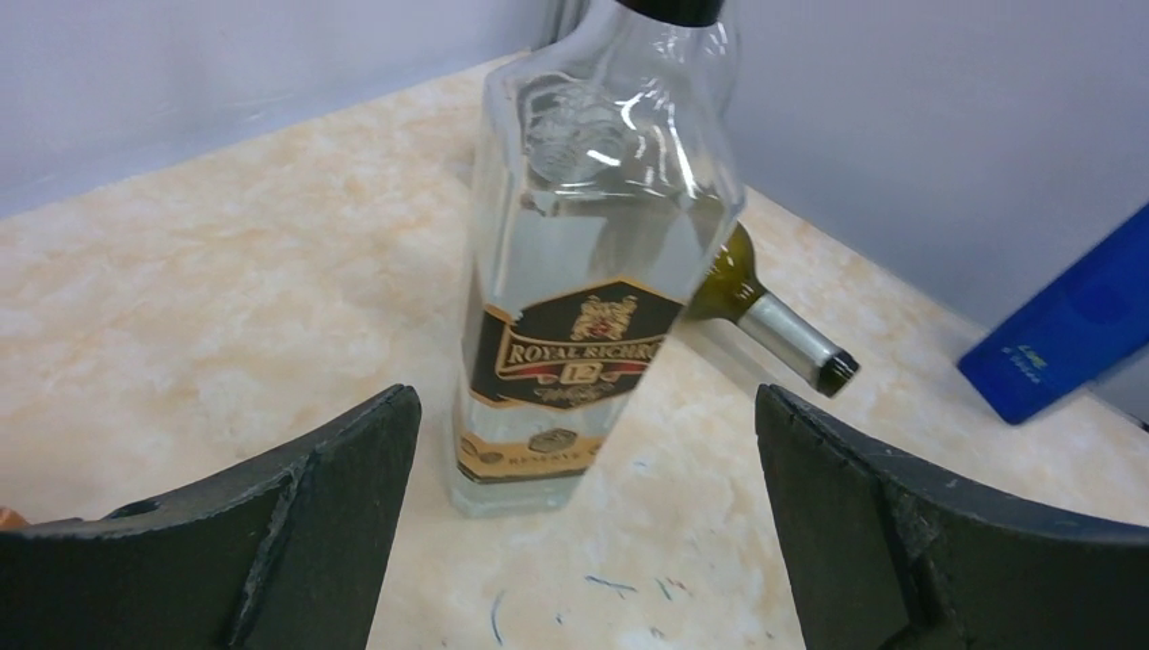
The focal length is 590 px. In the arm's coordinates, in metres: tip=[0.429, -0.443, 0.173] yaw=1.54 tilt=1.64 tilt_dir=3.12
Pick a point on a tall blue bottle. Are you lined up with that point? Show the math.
Tall blue bottle: pixel (1075, 331)
Where the gripper would land, going straight down: (513, 603)
Gap right in the picture: about 0.334 m
Gap up in the picture: about 0.160 m
Picture right, in the arm's axes = (cos(yaw), sin(yaw)) = (cos(1.54), sin(1.54)) = (0.031, 1.000)
Picture up, in the arm's axes = (-sin(yaw), cos(yaw)) = (-1.000, 0.031)
Move = gap right * picture right + gap up * picture up = 0.334 * (0.031, 1.000) + 0.160 * (-1.000, 0.031) = (-0.150, 0.339) m
New position = tip + move = (0.429, -0.443) + (-0.150, 0.339) = (0.279, -0.104) m
Distance to move = sqrt((-0.150)^2 + 0.339^2) = 0.371 m
Lined up (within 0.02 m)? 0.371 >= 0.02, so no
